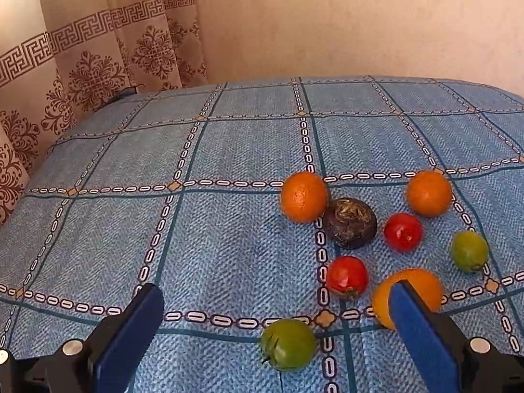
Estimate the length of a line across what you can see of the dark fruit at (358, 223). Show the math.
Actual size ≈ 3.8 cm
Edge pixels: (324, 223), (377, 223)
Size in the image = 377 − 324 = 53 px
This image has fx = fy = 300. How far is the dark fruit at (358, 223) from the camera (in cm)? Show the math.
Depth = focal length × actual size ÷ size in the image = 300 × 3.8 ÷ 53 = 21.5 cm
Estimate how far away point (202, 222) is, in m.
0.23
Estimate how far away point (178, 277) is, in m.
0.19
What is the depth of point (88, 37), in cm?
42.4
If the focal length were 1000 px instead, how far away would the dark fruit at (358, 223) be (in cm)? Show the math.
Depth = focal length × actual size ÷ size in the image = 1000 × 3.8 ÷ 53 = 71.7 cm
